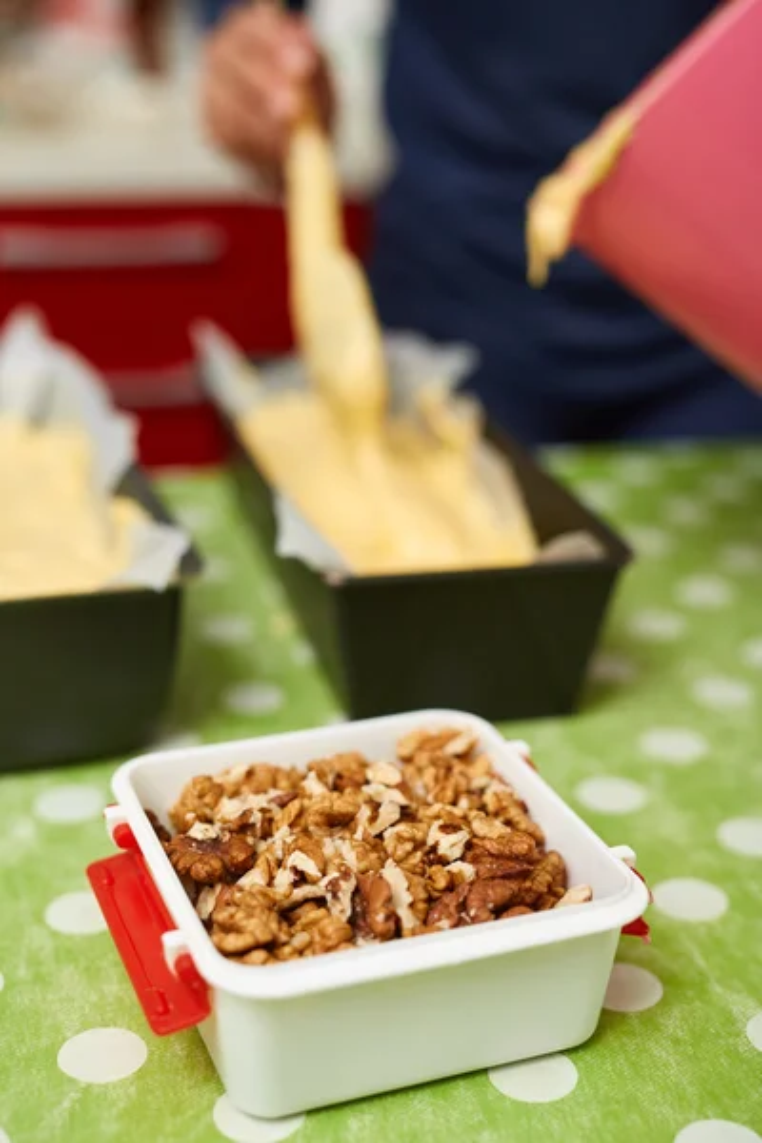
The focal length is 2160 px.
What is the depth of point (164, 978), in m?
0.58
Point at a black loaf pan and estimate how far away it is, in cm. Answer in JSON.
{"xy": [456, 612], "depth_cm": 75.1}
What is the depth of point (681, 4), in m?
1.09
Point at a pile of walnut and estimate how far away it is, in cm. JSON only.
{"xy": [359, 852], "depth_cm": 60.4}
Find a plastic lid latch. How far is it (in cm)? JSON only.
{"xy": [145, 943], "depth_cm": 59.3}
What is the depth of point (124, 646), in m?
0.72
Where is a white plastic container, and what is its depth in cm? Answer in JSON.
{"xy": [368, 985], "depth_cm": 56.3}
